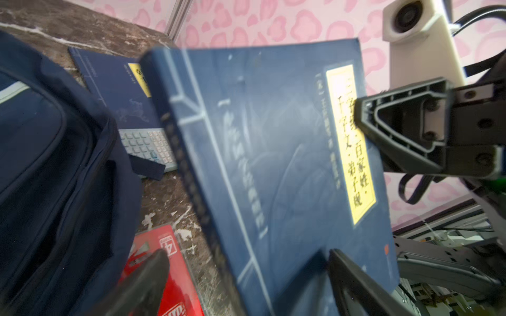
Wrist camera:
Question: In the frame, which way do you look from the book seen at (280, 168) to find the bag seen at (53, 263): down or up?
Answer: Down

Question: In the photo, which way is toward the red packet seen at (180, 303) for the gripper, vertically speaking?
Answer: Down

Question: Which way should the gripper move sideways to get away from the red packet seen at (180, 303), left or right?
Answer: Right

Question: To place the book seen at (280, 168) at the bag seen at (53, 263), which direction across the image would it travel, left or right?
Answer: Left

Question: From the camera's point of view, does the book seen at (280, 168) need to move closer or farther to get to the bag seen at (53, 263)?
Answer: Farther

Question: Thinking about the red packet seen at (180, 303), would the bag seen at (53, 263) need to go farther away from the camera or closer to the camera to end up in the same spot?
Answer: Farther

